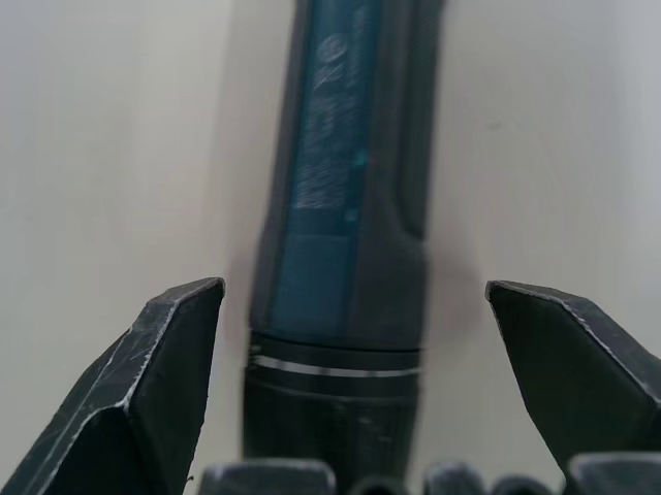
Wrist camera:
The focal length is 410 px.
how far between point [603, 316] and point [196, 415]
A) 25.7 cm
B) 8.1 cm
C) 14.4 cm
B) 8.1 cm
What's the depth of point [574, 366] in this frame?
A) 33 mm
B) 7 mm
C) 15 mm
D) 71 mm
D) 71 mm
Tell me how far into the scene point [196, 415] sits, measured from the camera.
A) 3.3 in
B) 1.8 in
A) 3.3 in
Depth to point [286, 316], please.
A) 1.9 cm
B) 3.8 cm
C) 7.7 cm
C) 7.7 cm
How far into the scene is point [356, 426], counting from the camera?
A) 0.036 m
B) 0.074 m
B) 0.074 m
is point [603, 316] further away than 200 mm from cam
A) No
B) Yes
A) No
